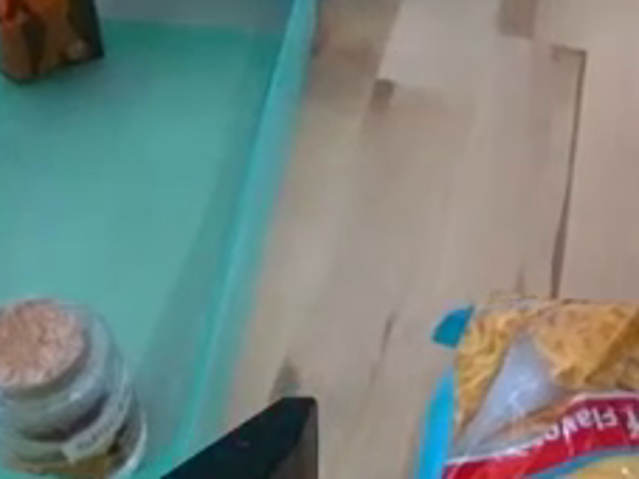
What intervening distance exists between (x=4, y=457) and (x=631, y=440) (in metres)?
0.166

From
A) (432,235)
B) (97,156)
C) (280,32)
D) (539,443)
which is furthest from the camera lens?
(280,32)

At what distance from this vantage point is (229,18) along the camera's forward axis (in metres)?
0.408

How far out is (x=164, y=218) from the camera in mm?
343

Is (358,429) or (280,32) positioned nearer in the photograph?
(358,429)

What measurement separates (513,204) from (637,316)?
0.112 meters

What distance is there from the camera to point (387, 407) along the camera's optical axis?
0.292 metres

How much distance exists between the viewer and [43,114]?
1.242 ft

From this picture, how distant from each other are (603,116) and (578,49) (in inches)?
1.76

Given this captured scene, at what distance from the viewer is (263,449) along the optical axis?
0.089 metres

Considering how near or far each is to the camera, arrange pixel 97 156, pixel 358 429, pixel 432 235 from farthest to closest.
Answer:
pixel 97 156
pixel 432 235
pixel 358 429

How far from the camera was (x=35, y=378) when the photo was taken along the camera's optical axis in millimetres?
233

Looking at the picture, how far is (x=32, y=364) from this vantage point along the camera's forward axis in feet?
0.771

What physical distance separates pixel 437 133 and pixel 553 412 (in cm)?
16.6

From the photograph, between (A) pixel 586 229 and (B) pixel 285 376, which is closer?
(B) pixel 285 376

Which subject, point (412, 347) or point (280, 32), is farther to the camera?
point (280, 32)

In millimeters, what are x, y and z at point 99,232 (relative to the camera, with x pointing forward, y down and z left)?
(340, -2, 78)

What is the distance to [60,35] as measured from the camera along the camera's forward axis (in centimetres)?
37.6

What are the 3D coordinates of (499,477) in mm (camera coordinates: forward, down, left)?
(229, 61, -46)

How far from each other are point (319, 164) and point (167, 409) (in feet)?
0.385

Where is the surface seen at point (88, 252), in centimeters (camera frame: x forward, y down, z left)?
(33.4, 0.5, 8.0)

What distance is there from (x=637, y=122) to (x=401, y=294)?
13.8 cm

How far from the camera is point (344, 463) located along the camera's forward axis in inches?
11.03
